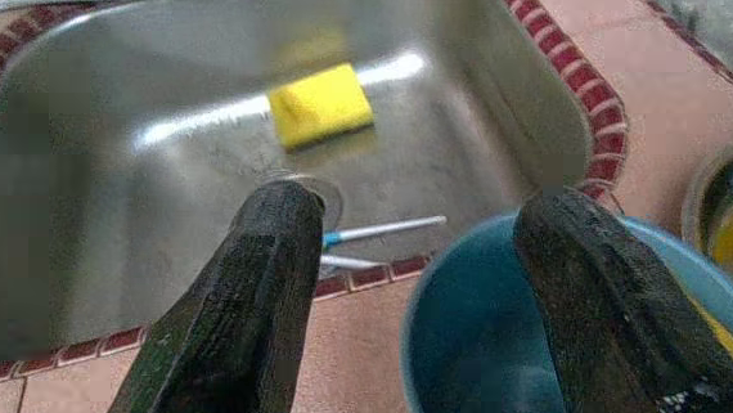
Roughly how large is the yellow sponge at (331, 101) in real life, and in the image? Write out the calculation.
True size ≈ 9.3 cm
Opposite edges: (274, 121), (363, 91)
Size in pixels = √((363 − 274)² + (121 − 91)²) = 94 px
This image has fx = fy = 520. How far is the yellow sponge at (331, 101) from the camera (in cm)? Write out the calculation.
Distance = focal length × true size / size in pixels = 520 × 9.3 / 94 = 51.4 cm
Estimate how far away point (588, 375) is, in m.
0.07
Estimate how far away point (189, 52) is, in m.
0.49
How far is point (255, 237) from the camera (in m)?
0.08
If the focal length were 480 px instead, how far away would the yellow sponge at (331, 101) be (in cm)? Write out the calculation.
Distance = focal length × true size / size in pixels = 480 × 9.3 / 94 = 47.5 cm
